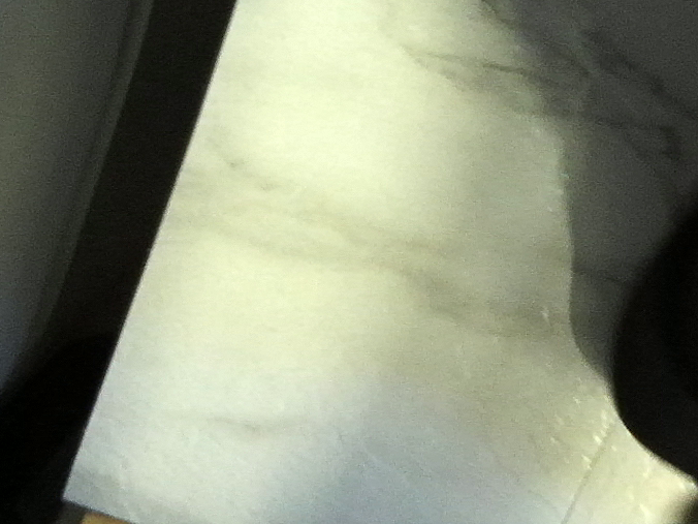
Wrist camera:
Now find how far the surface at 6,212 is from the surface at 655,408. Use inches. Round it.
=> 8 in.
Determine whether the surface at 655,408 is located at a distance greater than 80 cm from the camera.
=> No.
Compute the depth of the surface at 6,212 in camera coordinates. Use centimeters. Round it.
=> 31 cm.
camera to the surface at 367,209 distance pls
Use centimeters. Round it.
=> 34 cm.
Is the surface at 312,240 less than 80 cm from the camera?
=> Yes.
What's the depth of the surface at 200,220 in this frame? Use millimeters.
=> 343 mm.
